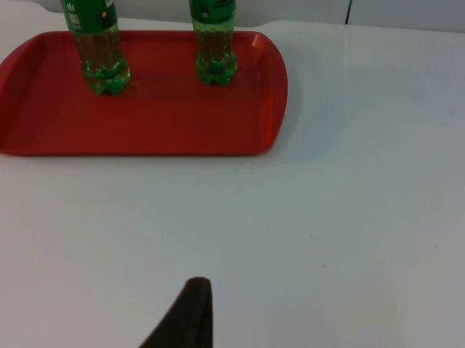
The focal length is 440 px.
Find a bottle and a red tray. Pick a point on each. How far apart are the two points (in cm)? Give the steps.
Bottle: pixel (91, 18), depth: about 51.9 cm
Red tray: pixel (167, 114), depth: about 58.2 cm
Offset in the image plane: about 12.8 cm
Depth offset = 58.2 - 51.9 = 6.3 cm
Straight-line distance = sqrt(offset in the image plane^2 + depth offset^2) = sqrt(12.8^2 + 6.3^2) = 14.3 cm
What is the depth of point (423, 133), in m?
0.557
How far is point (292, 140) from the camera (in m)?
0.552
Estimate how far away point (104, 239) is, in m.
0.457
